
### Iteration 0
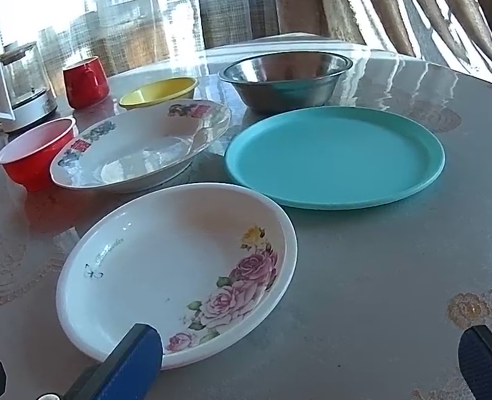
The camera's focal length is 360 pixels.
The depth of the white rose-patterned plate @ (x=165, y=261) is 24 cm.
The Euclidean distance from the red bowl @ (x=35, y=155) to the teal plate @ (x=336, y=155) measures 32 cm.

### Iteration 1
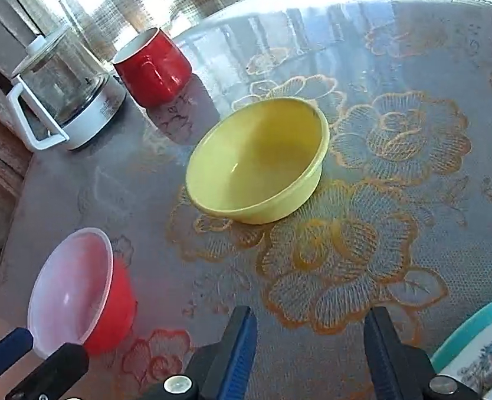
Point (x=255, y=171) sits 31 cm from the camera.
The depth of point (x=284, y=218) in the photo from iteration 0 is 22 cm.
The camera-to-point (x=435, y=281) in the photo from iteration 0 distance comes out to 19 cm.
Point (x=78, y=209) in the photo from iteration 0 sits 33 cm from the camera.
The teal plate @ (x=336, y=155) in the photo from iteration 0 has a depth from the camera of 33 cm.
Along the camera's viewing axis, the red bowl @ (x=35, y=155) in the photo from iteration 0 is 35 cm out.
